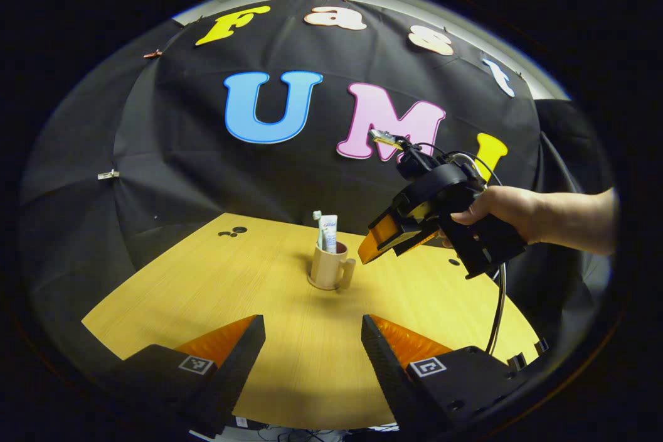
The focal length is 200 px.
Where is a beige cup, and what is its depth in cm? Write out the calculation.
Pixel: (331, 262)
Opposite edges: (312, 261), (353, 271)
Span in the image = √((353 − 312)² + (271 − 261)²) = 42 px
True span ≈ 9.1 cm
Depth = focal length × true span / span in the image = 200 × 9.1 / 42 = 43.3 cm
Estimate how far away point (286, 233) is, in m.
0.694
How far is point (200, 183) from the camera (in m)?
0.647
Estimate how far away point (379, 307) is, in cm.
38.8
